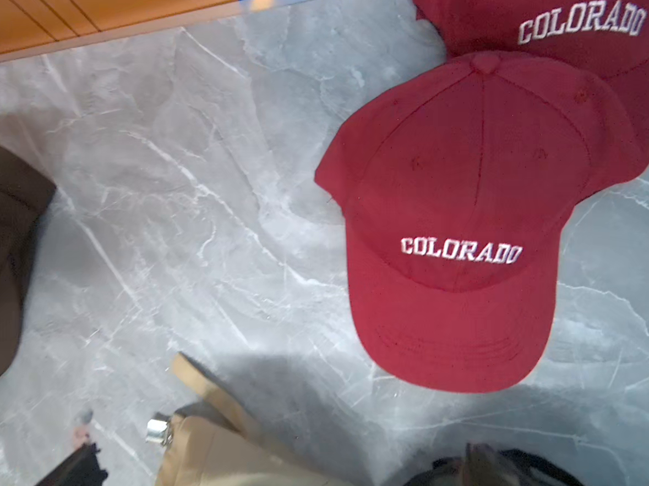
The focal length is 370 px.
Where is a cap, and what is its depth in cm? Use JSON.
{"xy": [459, 170], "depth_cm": 22.9}
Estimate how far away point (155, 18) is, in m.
0.487
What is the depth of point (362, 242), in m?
0.325
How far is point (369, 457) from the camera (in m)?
0.310
